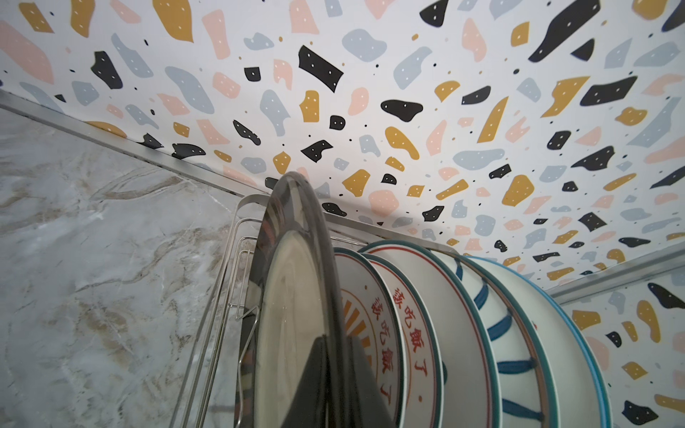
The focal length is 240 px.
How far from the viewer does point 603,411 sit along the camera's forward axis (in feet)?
0.529

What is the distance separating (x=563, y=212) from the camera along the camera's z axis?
401 mm

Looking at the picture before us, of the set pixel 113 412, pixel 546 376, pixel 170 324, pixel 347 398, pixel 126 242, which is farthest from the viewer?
pixel 126 242

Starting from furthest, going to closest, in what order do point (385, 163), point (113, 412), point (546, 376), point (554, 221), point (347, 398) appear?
point (554, 221) → point (385, 163) → point (113, 412) → point (546, 376) → point (347, 398)

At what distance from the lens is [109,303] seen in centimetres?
23.9

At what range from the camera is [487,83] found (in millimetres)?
272

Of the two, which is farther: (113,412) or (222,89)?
(222,89)

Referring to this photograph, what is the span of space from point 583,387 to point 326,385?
0.716 ft

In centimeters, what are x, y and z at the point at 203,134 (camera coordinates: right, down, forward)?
(-19.5, -10.5, 34.7)

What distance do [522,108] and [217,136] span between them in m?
0.402

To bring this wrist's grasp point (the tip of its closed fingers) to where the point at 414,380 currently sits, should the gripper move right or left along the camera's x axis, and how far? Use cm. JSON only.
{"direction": "right", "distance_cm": 5.1}

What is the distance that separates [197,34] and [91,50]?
13.3 cm

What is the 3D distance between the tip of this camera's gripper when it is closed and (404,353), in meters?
0.076

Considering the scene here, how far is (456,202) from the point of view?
0.407 meters

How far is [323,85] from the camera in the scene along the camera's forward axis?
0.943ft

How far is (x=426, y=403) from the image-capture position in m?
0.151

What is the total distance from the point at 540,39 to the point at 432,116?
0.378ft

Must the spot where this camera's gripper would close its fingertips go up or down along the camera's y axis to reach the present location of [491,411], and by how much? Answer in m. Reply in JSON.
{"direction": "down", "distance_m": 0.053}

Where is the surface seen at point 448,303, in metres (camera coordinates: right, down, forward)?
(0.080, 0.061, 0.173)

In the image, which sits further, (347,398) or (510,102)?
(510,102)

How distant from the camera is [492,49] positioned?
0.248m

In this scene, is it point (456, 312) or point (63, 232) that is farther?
point (63, 232)

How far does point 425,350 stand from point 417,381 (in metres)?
0.019

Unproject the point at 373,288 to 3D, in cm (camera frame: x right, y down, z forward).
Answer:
(2.8, 5.5, 18.8)

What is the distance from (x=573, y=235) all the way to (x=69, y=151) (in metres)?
0.791

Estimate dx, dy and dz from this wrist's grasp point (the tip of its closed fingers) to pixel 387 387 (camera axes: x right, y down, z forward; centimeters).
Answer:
(3.2, 5.3, 5.7)

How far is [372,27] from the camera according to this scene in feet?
0.798
